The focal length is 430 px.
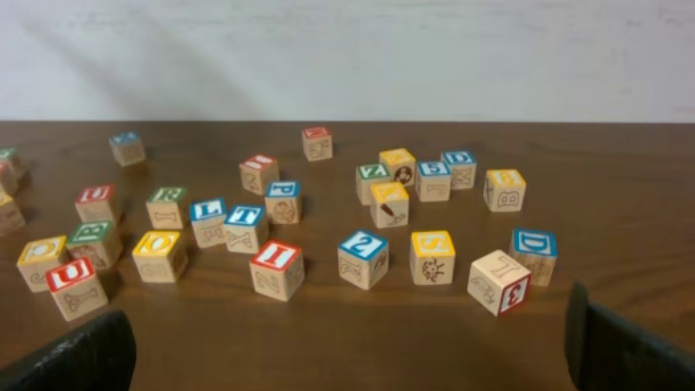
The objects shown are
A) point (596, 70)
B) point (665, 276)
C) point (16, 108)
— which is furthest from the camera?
point (16, 108)

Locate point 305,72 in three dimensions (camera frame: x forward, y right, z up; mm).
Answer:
(589, -58, 169)

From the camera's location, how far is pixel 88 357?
3.04 inches

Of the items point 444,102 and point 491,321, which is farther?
point 444,102

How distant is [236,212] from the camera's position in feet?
1.230

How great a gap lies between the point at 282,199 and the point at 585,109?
0.445 meters

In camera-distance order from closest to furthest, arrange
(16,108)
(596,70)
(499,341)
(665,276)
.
(499,341) → (665,276) → (596,70) → (16,108)

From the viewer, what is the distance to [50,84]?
634 millimetres

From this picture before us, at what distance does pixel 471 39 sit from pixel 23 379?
0.572 meters

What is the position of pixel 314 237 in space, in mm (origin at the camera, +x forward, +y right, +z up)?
(393, -30, -38)

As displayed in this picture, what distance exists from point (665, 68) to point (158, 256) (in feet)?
2.069

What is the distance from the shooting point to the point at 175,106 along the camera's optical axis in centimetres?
63.4

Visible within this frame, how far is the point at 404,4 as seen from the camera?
0.531 m

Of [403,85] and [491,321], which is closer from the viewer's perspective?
[491,321]

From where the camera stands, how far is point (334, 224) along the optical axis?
0.408m

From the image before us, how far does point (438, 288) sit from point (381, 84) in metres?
0.341

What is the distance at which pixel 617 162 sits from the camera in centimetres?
49.1

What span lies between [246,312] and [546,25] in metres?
0.487

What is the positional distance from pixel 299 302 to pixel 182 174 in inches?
10.25

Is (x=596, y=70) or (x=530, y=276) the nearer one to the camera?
(x=530, y=276)

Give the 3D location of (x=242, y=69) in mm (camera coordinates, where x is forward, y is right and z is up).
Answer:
(595, -145, 175)

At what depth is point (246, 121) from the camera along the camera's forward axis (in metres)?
0.631

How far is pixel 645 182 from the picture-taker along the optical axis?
453 millimetres
